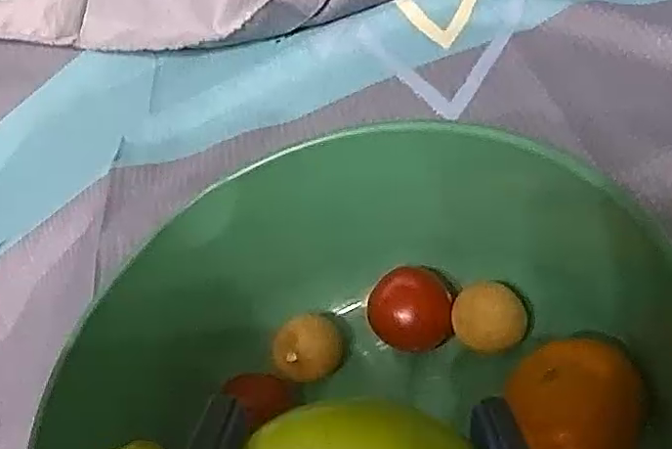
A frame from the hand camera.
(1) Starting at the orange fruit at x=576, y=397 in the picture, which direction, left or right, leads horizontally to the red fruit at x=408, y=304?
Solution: left
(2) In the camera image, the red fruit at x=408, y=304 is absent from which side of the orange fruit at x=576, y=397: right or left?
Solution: right
